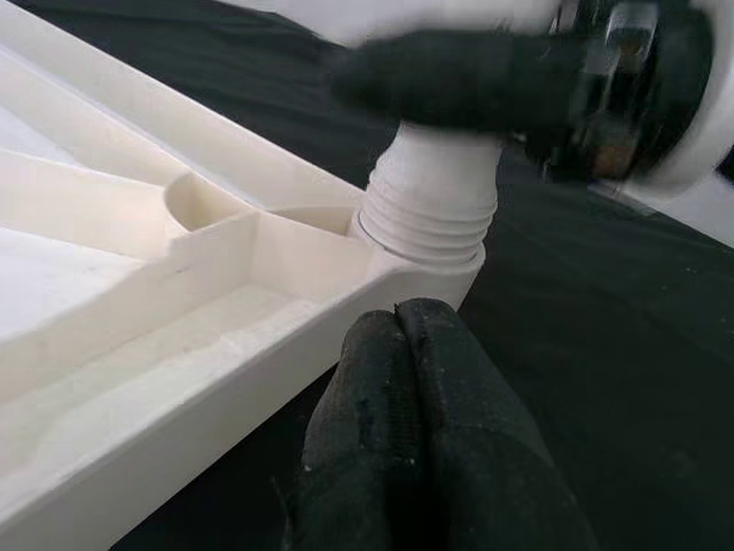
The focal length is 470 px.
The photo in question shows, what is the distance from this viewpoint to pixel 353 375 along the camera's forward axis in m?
0.070

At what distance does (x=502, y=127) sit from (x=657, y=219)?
42.1 cm

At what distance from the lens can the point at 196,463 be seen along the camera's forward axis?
5.85 inches

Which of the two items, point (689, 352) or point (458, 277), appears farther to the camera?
point (689, 352)

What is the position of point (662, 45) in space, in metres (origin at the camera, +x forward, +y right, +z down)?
(0.121, 0.076, -0.060)

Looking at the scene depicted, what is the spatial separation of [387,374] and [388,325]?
16 mm

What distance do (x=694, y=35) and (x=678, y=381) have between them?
0.705 ft

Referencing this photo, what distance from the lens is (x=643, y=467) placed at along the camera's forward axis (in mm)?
211

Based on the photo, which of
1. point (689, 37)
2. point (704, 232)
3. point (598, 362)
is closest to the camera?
point (689, 37)

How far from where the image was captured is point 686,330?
1.039 ft

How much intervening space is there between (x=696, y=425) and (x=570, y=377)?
0.225ft

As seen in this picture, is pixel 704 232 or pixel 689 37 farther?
pixel 704 232

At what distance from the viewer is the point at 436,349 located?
0.237 ft

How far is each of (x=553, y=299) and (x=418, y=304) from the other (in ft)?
0.814

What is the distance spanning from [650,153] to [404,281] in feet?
0.311

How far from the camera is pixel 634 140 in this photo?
132mm

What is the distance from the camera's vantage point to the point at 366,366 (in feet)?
0.232

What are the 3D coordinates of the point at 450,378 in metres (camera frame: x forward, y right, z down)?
(0.066, 0.011, 0.015)

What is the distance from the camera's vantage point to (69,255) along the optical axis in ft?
0.689

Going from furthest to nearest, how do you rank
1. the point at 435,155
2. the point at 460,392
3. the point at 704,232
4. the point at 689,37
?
the point at 704,232 > the point at 435,155 > the point at 689,37 > the point at 460,392

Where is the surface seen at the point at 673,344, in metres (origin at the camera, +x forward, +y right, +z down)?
(0.299, 0.196, 0.045)

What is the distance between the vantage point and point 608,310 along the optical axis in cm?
31.4

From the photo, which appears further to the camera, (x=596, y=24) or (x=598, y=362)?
(x=598, y=362)
